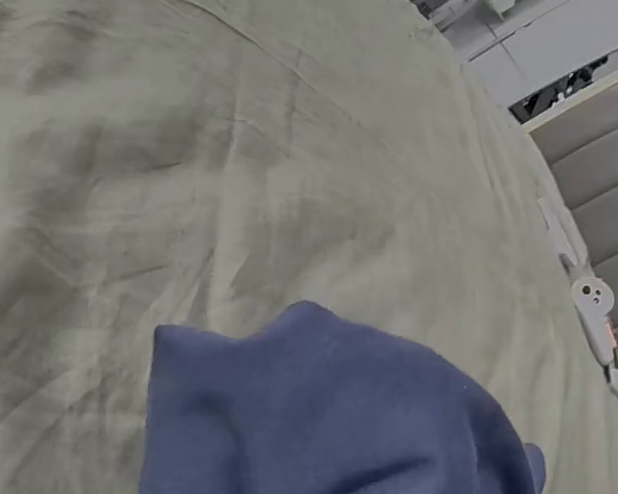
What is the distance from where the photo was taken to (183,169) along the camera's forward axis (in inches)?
5.77

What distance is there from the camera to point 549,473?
252mm

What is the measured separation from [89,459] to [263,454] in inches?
1.64

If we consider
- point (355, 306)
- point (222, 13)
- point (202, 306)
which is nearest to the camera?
point (202, 306)

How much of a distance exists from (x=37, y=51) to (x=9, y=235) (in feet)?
0.24

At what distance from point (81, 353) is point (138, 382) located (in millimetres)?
15

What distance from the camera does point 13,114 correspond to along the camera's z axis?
110 mm

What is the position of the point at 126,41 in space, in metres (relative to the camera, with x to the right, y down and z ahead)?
(-0.070, -0.084, 0.161)

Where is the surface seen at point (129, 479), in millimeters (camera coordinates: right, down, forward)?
(-40, 48, 83)

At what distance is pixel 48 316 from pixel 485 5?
4.49 m

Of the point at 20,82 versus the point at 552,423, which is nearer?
the point at 20,82

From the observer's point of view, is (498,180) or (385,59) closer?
(385,59)

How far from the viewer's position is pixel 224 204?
15.2cm

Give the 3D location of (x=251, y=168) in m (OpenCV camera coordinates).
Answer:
(-0.022, -0.031, 0.173)

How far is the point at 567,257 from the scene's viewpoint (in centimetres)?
62.2

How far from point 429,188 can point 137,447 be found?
27.1 cm

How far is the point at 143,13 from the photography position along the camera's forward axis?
179 millimetres

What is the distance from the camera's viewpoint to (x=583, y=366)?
1.492 feet

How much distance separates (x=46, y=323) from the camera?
0.09m

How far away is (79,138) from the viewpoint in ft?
0.40

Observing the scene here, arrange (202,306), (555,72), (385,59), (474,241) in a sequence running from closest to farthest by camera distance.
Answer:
(202,306) → (474,241) → (385,59) → (555,72)

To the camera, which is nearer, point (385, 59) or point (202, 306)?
point (202, 306)

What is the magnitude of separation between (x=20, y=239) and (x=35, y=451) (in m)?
0.05
